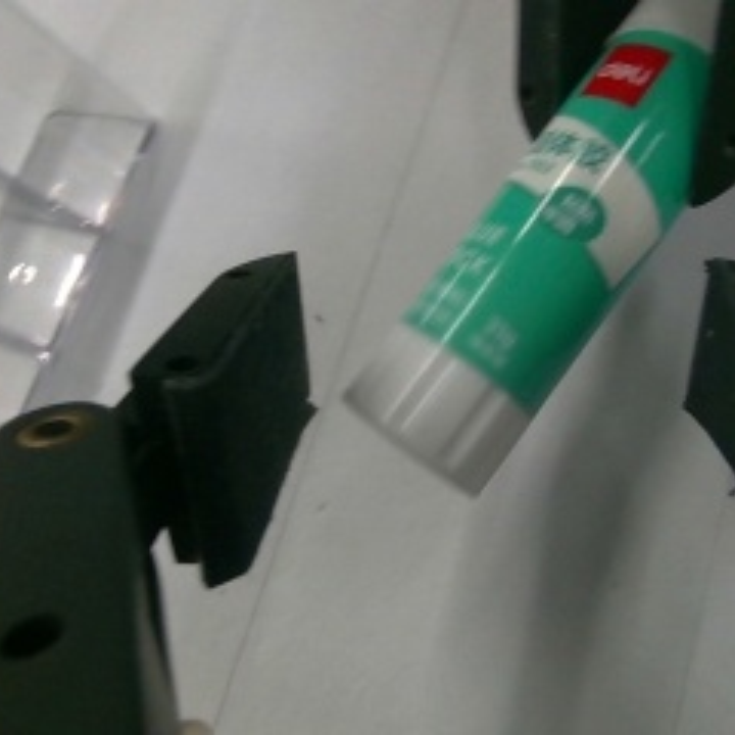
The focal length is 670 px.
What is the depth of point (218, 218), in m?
0.19
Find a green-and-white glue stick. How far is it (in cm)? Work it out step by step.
Position in the image: (503, 316)
Edge pixels: (506, 184), (629, 276)
Apparent size = sqrt((629 - 506)^2 + (276 - 184)^2) = 154 px
Physical size ≈ 2.2 cm
Depth = focal length * physical size / apparent size = 670 * 2.2 / 154 = 9.6 cm
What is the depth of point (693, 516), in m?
0.13
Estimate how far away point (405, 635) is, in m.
0.14
